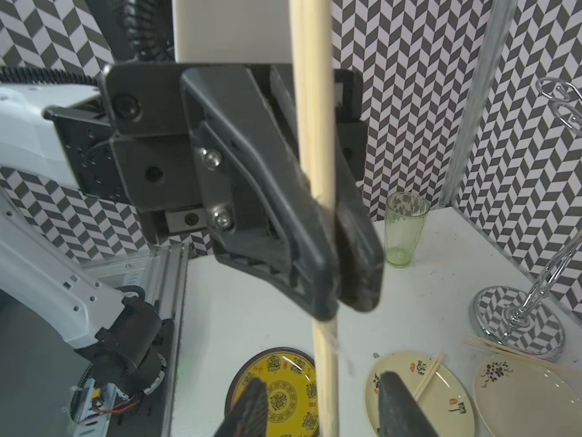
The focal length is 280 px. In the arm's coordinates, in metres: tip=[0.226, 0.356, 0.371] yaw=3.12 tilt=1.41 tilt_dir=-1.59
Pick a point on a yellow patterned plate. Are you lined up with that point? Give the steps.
Yellow patterned plate: at (284, 367)
Spot straight below the gripper: (307, 390)
Offset right in the image ≈ -0.029 m
Offset up in the image ≈ 0.205 m
Image right, in the arm's axes = (cos(yaw), sin(yaw)) = (cos(3.12), sin(3.12)) = (-1.000, 0.022)
Image up, in the arm's axes = (-sin(yaw), cos(yaw)) = (-0.022, -1.000)
Move = offset right · image right + offset up · image up = -0.029 · (-1.000, 0.022) + 0.205 · (-0.022, -1.000) = (0.024, -0.206) m
Goal = tip + move = (0.226, 0.356) + (0.024, -0.206) = (0.250, 0.150) m
Distance to move = √(0.024² + (-0.206)²) = 0.207 m
Lined up (within 0.02 m)? 0.207 ≥ 0.02, so no
